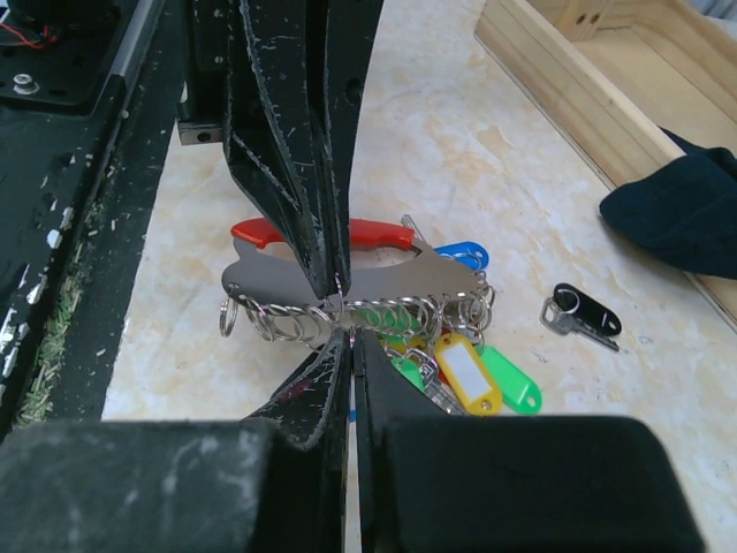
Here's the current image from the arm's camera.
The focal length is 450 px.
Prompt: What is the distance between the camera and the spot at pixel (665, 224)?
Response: 29.3 cm

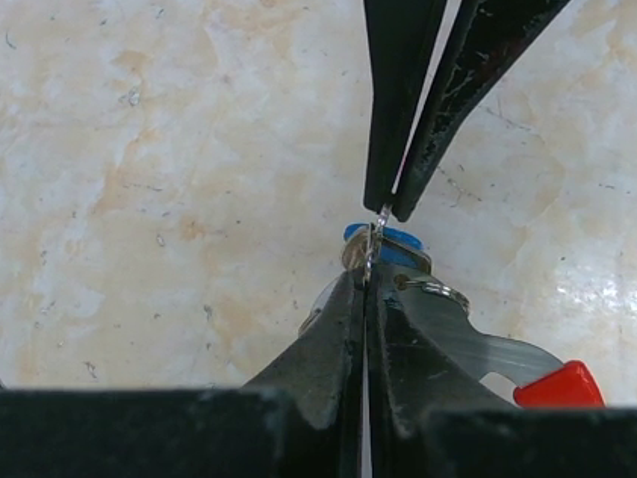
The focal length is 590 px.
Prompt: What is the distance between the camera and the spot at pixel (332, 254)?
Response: 25.2 cm

